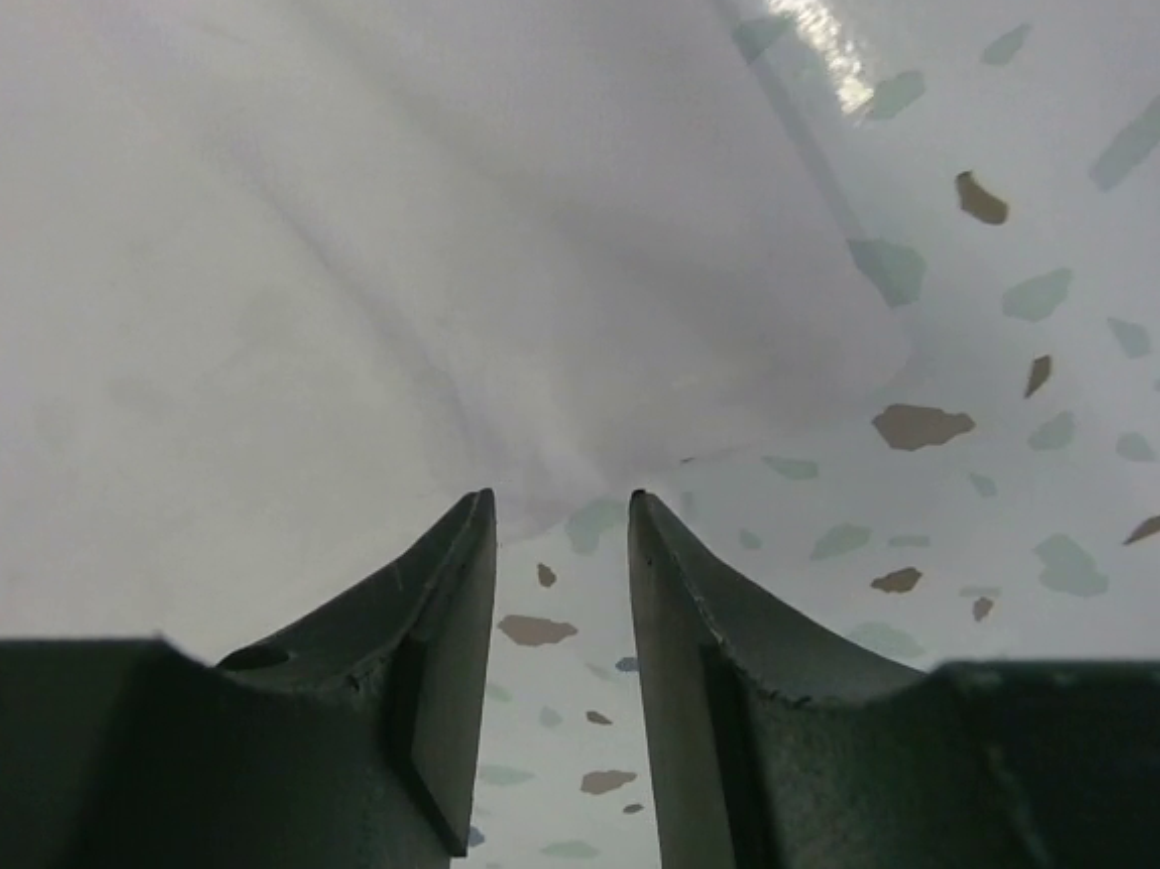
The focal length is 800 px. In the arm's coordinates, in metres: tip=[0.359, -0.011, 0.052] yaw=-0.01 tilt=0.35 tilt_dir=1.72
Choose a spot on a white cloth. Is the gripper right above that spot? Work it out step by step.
White cloth: pixel (319, 226)
Where the gripper would land: (572, 392)
Error right in the image ≈ -0.054 m
Error up in the image ≈ 0.039 m
Image right, in the arm's axes = (cos(yaw), sin(yaw)) = (cos(-0.01), sin(-0.01)) = (1.000, -0.010)
Image up, in the arm's axes = (-sin(yaw), cos(yaw)) = (0.010, 1.000)
Move = error right × image right + error up × image up = -0.054 × (1.000, -0.010) + 0.039 × (0.010, 1.000) = (-0.054, 0.040) m
Goal = tip + move = (0.359, -0.011) + (-0.054, 0.040) = (0.305, 0.029) m
Length of the move = √((-0.054)² + 0.040²) = 0.067 m
Lined up (within 0.02 m)? 0.067 ≥ 0.02, so no
